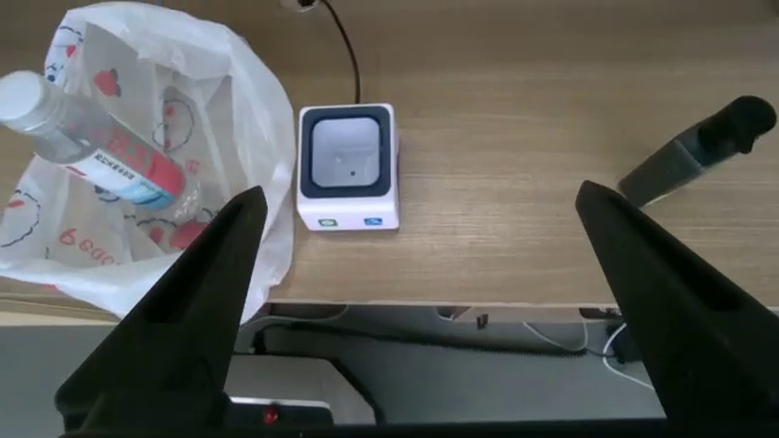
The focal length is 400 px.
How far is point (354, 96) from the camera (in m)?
0.466
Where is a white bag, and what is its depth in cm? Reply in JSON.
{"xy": [190, 90], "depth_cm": 47.6}
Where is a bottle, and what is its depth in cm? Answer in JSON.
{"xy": [85, 141], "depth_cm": 28.7}
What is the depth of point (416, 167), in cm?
43.6
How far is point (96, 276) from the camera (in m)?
0.323
